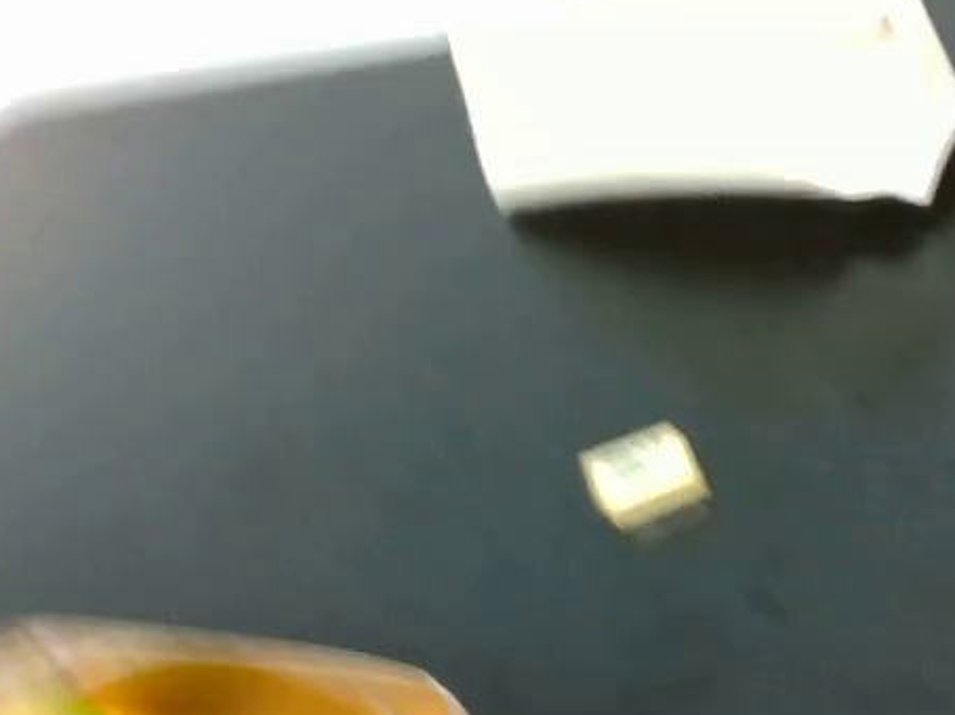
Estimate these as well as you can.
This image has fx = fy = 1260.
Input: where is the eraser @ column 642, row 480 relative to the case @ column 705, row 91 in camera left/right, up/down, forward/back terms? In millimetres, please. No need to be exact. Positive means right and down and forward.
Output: (-29, 162, -94)
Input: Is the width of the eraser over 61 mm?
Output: No.
